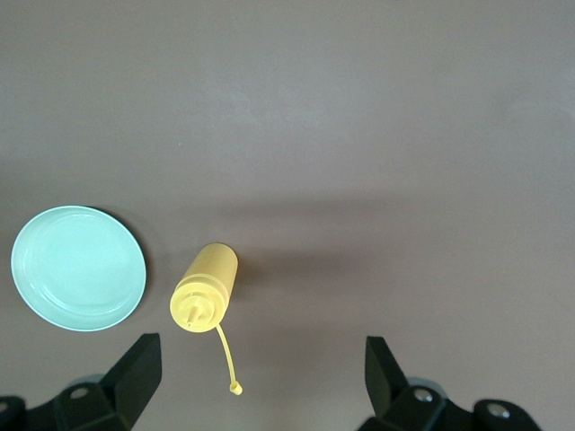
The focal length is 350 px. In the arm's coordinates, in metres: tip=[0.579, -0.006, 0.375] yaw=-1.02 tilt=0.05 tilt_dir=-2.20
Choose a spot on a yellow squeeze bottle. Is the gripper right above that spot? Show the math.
Yellow squeeze bottle: at (200, 298)
Where the gripper would land: (275, 217)
Offset right in the picture: about -0.081 m
Offset up in the picture: about -0.063 m
Picture right, in the arm's axes = (cos(yaw), sin(yaw)) = (cos(-1.02), sin(-1.02)) = (0.523, -0.852)
Picture up, in the arm's axes = (-sin(yaw), cos(yaw)) = (0.852, 0.523)
Move = offset right * picture right + offset up * picture up = -0.081 * (0.523, -0.852) + (-0.063) * (0.852, 0.523) = (-0.096, 0.036) m
Goal = tip + move = (0.579, -0.006) + (-0.096, 0.036) = (0.483, 0.030) m
Distance to move = sqrt((-0.096)^2 + 0.036^2) = 0.103 m
Lined up (within 0.02 m)? 0.103 >= 0.02, so no
